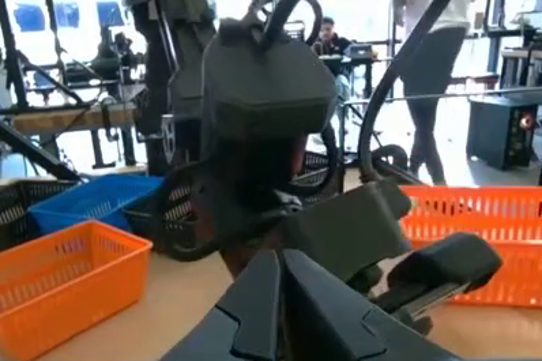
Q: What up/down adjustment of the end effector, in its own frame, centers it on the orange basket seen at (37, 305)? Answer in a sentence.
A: The gripper's vertical error to the orange basket seen at (37, 305), expressed in its own frame, is 144 mm down.
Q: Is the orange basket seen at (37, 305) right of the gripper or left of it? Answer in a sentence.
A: Relative to my fingers, the orange basket seen at (37, 305) is on my left.
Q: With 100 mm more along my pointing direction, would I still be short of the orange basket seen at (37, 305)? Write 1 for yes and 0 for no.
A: 1
